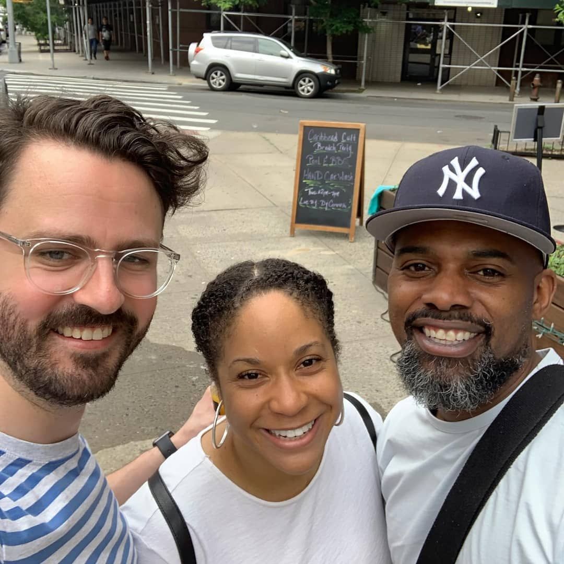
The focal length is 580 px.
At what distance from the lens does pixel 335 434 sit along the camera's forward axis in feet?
6.18

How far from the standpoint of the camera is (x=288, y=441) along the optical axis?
159 centimetres

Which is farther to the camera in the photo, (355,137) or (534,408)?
(355,137)

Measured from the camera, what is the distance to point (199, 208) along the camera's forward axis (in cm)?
812

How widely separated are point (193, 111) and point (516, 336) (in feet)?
48.5

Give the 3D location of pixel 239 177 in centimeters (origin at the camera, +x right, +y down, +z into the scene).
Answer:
(-69, -172, 955)

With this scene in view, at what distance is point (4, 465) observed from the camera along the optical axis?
1.36 meters

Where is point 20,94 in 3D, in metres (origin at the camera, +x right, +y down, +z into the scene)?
(-0.83, -0.60, 1.85)

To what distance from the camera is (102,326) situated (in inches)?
57.3

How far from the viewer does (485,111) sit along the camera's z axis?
18.0m

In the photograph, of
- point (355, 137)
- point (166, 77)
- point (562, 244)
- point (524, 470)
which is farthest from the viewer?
point (166, 77)

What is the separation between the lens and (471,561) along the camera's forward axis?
4.72 feet

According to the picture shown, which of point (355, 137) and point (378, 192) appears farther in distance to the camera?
point (355, 137)

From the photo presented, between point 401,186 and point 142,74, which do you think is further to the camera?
point 142,74

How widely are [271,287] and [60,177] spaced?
0.62 metres

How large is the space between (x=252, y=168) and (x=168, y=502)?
29.3ft

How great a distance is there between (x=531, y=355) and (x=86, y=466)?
1.31m

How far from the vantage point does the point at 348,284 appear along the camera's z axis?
5934 mm

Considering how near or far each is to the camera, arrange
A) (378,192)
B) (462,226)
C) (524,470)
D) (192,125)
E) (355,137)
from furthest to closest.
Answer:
(192,125), (355,137), (378,192), (462,226), (524,470)

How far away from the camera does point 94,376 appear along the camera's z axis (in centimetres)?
146

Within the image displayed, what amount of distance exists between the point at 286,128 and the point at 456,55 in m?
14.5

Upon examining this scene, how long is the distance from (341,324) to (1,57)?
3118 centimetres

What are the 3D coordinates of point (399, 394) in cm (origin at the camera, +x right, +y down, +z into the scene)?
(85, 81, 420)
